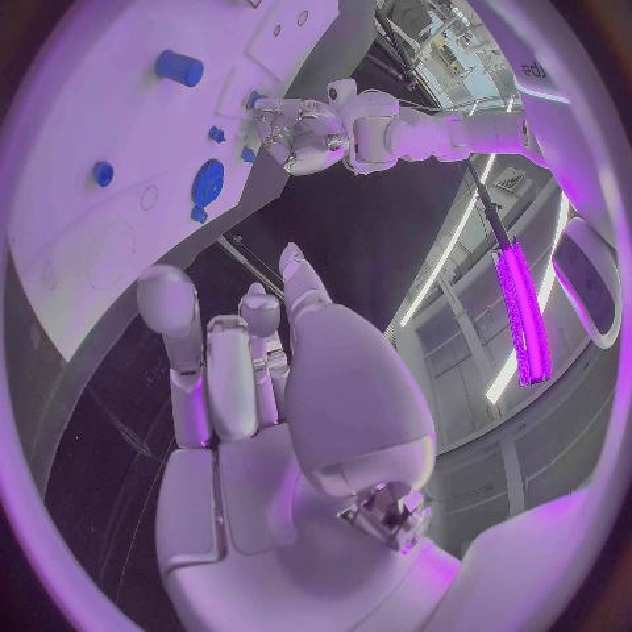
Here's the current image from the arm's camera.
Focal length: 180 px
**What's the camera's distance to the point at (360, 275), in m? Roughly is fine. Answer in JSON.**
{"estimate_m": 1.21}

**how far the point at (263, 223) from the point at (207, 266)
Report lengths in m. Roughly is fine. Answer in JSON.**
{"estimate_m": 0.44}

**Please give distance of the point at (291, 188) from the point at (456, 261). Report lengths in m. Roughly is fine. Answer in JSON.**
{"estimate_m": 3.42}

**Report the depth value at the point at (179, 249). Report lengths in m. Roughly is fine. Answer in JSON.**
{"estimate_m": 0.24}

**How far does the camera sit from the point at (291, 188), in m? Roughly is fine. Answer in JSON.**
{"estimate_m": 0.96}

**Please tell me the depth of the point at (263, 223) as seen from the camera. Report lengths in m. Roughly is fine. Answer in JSON.**
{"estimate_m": 1.01}

**How far away does the point at (261, 194) sit from the point where this was shot, in m? Roughly is fine. Answer in JSON.**
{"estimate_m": 0.49}

**The point at (456, 261) is further than the point at (207, 266) by how much, in m? Roughly is fine. Answer in JSON.**
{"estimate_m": 1.96}

